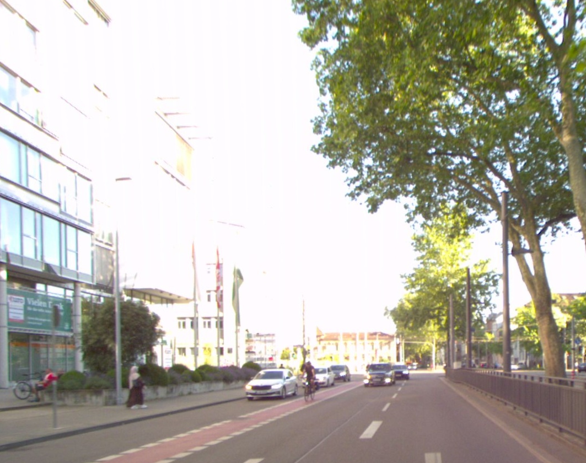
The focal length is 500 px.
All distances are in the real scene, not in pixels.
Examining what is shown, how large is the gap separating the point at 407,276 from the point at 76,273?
2424 centimetres

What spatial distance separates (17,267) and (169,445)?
2141cm

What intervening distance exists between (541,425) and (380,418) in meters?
6.11

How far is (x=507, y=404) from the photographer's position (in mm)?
12387

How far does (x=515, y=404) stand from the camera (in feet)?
37.1

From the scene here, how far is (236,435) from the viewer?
40.3ft

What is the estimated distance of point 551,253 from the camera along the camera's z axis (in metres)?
24.0

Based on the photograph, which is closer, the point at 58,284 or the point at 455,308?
the point at 58,284

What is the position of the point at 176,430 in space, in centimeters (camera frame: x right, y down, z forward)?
(-316, 543, 1416)

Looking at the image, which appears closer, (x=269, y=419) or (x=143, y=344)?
(x=269, y=419)

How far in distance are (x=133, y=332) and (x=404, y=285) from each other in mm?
26406

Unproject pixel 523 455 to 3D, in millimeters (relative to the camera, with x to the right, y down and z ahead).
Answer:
(3768, 3570, 7164)

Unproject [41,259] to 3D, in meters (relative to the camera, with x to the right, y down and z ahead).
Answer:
(-12.49, 1.88, 30.74)

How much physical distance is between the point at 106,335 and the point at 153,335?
1966 mm

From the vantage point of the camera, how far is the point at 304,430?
40.4 ft

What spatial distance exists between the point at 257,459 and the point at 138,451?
324 centimetres

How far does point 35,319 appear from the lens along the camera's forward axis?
30.6m

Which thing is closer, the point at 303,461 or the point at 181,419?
the point at 303,461

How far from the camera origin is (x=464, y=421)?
11.9 m

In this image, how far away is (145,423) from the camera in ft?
54.5

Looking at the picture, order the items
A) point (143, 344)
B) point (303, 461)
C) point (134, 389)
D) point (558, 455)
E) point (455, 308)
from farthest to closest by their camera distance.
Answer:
point (455, 308)
point (143, 344)
point (134, 389)
point (303, 461)
point (558, 455)

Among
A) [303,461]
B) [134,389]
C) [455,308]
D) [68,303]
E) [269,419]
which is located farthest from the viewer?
[455,308]

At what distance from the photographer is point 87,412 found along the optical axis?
62.4 ft
